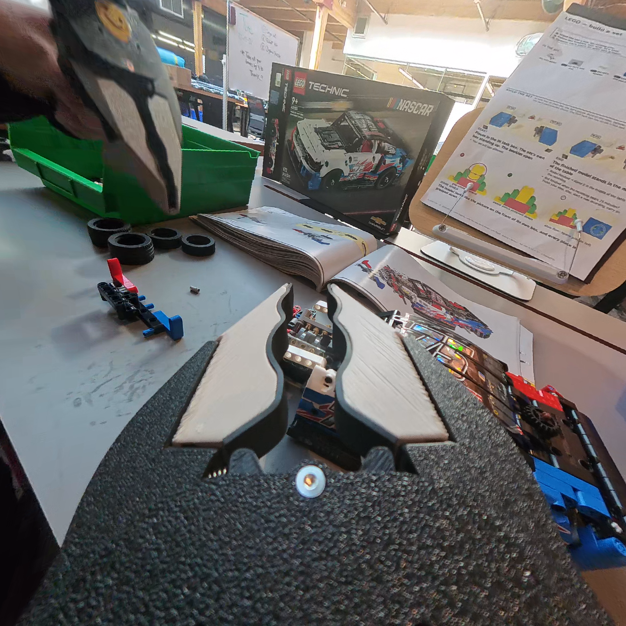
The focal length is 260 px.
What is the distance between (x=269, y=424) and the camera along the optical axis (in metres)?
0.069

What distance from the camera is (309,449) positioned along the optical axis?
0.181 metres

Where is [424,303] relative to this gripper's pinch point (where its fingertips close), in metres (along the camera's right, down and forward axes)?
(0.155, 0.001, 0.214)

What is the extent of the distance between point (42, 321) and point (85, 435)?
0.399 ft

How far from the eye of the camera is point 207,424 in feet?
0.217

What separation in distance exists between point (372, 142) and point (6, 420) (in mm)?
673

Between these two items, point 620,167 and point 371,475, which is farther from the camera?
point 620,167

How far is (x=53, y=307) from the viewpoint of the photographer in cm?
22.8

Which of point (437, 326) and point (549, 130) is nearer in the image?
point (437, 326)

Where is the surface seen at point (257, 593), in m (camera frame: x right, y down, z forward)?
(-0.008, 0.041, 0.039)

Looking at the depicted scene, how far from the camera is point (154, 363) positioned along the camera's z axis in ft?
0.680

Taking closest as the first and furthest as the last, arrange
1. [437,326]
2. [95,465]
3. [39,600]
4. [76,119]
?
[39,600] → [95,465] → [437,326] → [76,119]

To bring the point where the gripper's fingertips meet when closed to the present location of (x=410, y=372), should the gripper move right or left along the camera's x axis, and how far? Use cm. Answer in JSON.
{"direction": "right", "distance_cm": 3.1}

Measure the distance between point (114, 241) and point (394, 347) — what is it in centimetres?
33.1

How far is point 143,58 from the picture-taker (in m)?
0.228

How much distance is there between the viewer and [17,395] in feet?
0.548

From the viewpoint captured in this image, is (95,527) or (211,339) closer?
(95,527)

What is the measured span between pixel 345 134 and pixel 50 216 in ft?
1.859

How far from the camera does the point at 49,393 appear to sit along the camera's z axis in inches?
6.77

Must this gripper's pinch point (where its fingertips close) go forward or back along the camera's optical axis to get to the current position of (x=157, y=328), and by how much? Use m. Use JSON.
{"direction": "forward", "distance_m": 0.076}

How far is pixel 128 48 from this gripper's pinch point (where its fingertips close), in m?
0.263

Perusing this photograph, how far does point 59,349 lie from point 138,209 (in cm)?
24.3

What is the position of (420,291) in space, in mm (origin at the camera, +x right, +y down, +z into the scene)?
(157, -31, 382)

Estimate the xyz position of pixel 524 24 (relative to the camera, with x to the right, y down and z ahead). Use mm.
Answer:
(3732, -5104, 4643)

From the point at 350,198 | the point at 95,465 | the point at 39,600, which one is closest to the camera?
the point at 39,600

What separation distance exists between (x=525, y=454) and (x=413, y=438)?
0.417ft

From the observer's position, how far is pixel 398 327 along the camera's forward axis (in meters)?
0.203
